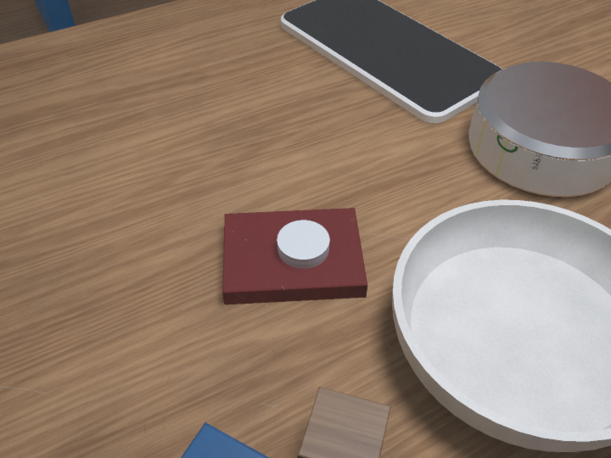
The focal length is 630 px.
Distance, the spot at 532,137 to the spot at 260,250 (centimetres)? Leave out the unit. 15.0
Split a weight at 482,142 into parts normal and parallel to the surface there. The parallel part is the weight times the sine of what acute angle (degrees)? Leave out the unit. 90
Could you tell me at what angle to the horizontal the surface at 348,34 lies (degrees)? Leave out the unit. 0
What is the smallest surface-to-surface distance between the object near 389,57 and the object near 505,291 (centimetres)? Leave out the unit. 9.7
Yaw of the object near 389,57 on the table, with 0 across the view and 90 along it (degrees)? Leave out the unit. 50
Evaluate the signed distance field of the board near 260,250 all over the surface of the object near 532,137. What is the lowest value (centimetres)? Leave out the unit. 8.3
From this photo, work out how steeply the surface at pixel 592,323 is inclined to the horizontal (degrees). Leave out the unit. 0
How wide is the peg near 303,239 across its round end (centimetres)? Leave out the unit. 2.5
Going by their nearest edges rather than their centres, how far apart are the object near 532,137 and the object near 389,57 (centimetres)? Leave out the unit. 1.1
